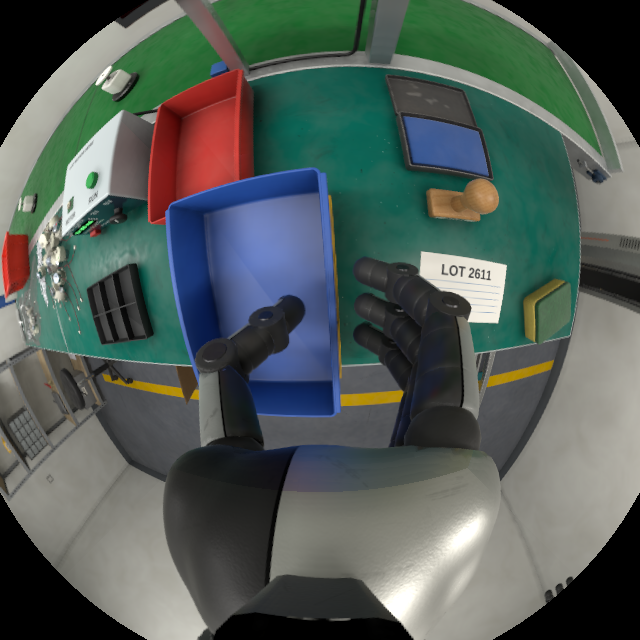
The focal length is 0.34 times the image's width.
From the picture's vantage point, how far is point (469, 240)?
0.20 meters

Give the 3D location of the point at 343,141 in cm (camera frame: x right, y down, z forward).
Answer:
(2.5, -18.8, 17.6)

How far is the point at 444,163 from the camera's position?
0.16m

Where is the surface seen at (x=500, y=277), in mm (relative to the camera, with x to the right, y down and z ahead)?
(224, -53, 203)

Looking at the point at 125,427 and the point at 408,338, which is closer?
the point at 408,338

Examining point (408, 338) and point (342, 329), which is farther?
point (342, 329)

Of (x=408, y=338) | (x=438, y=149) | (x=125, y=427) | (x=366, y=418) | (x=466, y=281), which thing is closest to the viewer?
(x=408, y=338)

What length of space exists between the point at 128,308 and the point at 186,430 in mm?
1656

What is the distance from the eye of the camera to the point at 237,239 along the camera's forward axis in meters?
0.17

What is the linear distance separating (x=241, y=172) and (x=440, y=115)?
9.39 inches

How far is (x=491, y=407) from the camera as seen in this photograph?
1.13m

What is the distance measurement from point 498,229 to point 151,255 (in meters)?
0.45

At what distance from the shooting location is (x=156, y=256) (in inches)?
8.96

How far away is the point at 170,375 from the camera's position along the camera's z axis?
1.22 metres

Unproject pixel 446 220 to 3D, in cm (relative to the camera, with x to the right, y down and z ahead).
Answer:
(13.7, -10.8, 19.3)

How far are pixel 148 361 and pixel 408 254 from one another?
40.7cm

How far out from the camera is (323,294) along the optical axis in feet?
0.58

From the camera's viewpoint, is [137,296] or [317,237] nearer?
[317,237]

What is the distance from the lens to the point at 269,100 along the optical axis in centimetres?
16.0

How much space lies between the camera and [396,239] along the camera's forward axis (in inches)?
8.09

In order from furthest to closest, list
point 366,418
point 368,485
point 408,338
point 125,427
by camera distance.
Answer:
point 125,427 > point 366,418 > point 408,338 > point 368,485

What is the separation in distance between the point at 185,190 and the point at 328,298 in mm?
233

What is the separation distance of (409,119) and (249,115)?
0.568ft
